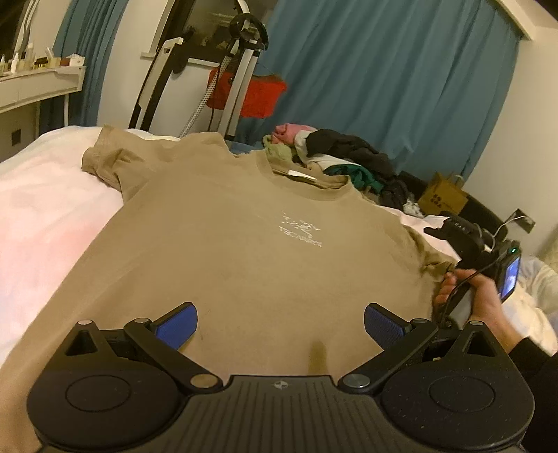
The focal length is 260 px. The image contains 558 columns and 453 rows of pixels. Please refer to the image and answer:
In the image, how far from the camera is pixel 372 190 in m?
1.242

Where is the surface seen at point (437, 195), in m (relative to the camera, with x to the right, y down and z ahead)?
(0.987, -0.303, 1.459)

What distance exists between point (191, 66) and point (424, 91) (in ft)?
4.942

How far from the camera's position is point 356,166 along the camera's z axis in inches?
44.50

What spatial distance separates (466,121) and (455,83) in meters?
0.294

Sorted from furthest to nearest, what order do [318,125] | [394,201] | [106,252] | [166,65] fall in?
[318,125] → [394,201] → [166,65] → [106,252]

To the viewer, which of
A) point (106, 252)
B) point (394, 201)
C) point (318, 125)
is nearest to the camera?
point (106, 252)

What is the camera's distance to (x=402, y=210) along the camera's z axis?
119.3cm

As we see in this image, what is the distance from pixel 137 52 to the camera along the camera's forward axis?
120.1 centimetres

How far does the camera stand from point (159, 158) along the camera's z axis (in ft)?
1.244

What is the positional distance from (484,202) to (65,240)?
2.146 m

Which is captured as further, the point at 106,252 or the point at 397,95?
the point at 397,95

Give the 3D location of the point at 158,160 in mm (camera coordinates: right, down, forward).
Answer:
(-205, -133, 374)

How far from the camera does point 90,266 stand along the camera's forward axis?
183 millimetres

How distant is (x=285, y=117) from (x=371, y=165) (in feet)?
2.049

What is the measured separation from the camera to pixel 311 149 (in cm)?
116.0

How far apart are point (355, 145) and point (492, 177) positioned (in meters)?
1.221

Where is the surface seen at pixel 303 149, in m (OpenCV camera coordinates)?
(0.095, -0.452, 1.214)

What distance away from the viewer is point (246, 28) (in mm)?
735

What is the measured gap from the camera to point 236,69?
878mm

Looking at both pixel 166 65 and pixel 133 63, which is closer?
pixel 166 65

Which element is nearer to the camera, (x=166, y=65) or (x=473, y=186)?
(x=166, y=65)

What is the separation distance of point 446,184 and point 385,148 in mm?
465
